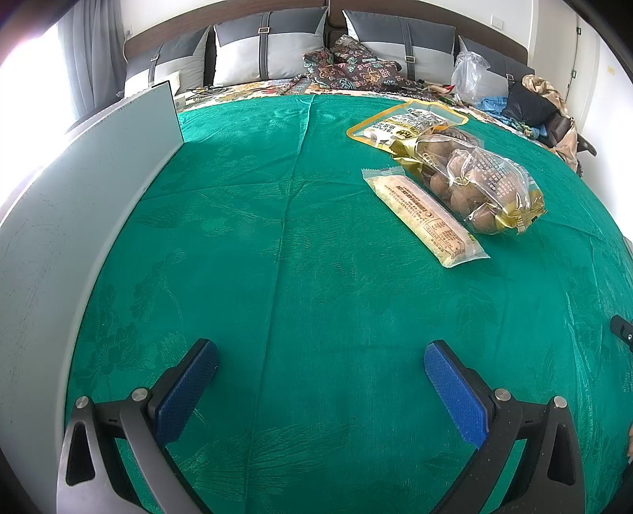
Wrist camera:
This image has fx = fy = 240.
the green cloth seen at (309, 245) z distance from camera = 15.3 cm
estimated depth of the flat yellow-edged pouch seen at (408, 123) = 23.3 cm
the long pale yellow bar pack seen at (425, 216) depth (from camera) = 15.2 cm
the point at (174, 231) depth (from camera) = 16.3 cm
